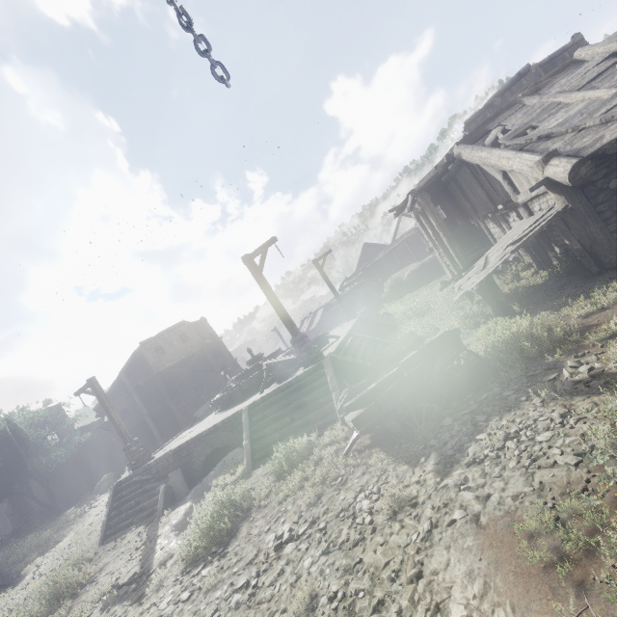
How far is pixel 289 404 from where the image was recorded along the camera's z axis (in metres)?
10.4

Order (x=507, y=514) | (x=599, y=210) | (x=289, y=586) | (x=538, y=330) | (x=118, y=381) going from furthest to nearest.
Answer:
1. (x=118, y=381)
2. (x=599, y=210)
3. (x=538, y=330)
4. (x=289, y=586)
5. (x=507, y=514)

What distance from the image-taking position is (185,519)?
30.5ft

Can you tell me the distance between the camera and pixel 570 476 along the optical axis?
3357 millimetres

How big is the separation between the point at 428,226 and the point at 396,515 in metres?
14.0

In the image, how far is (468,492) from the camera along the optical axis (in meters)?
3.98

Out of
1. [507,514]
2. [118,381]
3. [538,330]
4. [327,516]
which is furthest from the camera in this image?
[118,381]

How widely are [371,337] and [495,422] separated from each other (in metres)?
8.59

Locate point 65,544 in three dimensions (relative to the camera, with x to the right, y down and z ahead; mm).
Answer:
(-13377, 12953, 16953)

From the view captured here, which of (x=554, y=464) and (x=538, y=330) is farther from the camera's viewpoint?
(x=538, y=330)

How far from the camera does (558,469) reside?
352 centimetres

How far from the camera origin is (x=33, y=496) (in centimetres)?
2673

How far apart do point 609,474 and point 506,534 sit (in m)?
1.19

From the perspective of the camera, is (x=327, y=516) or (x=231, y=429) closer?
(x=327, y=516)

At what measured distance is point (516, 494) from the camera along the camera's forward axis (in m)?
3.55

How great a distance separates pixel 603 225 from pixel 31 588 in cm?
2325

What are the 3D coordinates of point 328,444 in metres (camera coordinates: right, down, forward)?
(0.51, 3.55, 8.02)

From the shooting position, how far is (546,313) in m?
7.46

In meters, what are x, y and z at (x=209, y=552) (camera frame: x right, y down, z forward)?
(-2.09, 5.18, 6.54)

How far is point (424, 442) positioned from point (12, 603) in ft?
59.2

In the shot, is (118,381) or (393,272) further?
(393,272)

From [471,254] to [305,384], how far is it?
41.8 ft

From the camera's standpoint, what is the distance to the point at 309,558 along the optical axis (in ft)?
14.9
